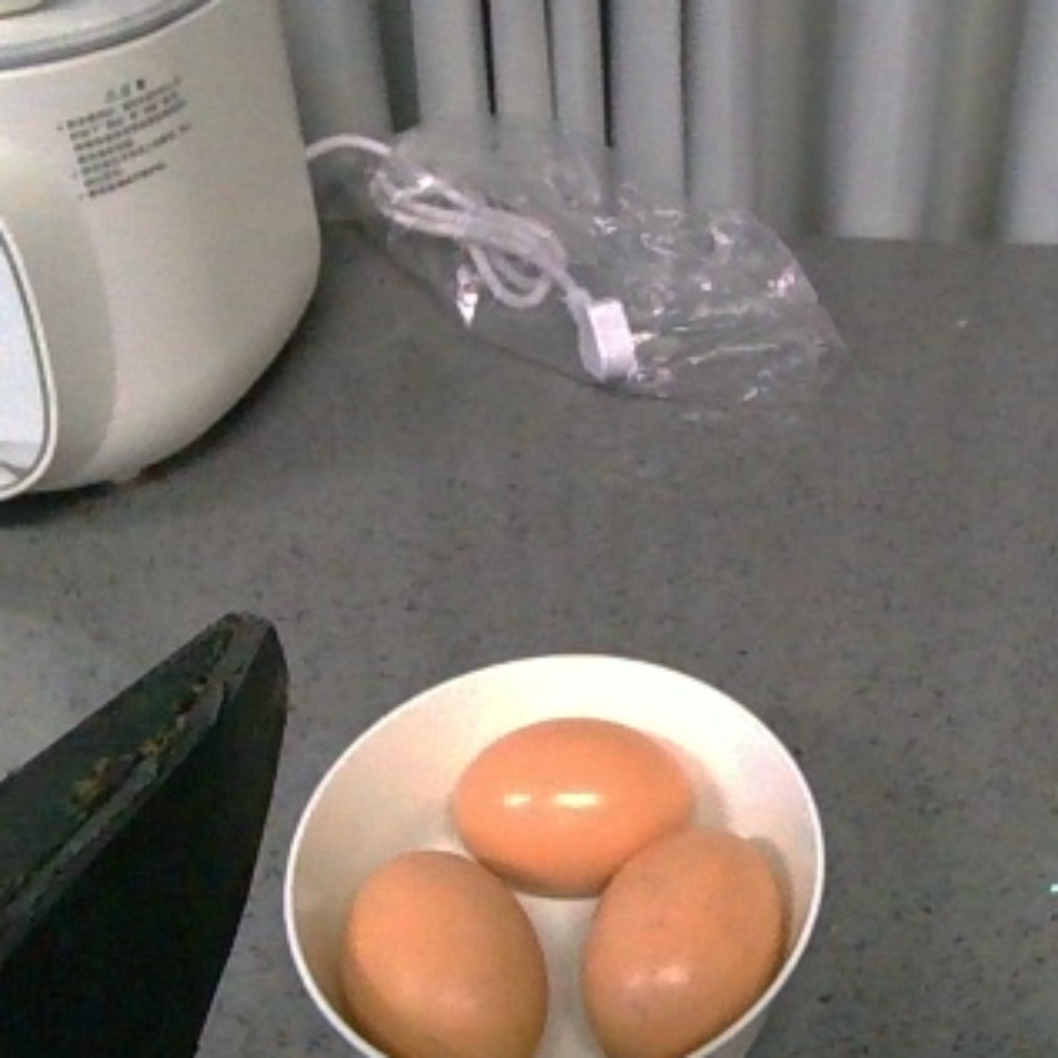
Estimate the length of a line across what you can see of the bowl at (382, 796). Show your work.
Actual span ≈ 11.7 cm
Edge pixels: (285, 899), (819, 899)
Apparent span = 819 − 285 = 534 px
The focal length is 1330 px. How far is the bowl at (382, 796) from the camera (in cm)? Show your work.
Depth = focal length × actual span / apparent span = 1330 × 11.7 / 534 = 29.1 cm
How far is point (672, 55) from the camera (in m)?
0.642
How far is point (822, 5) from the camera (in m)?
0.657
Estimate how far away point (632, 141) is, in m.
0.673
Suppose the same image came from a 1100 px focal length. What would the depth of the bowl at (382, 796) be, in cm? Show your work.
Depth = focal length × actual span / apparent span = 1100 × 11.7 / 534 = 24.1 cm
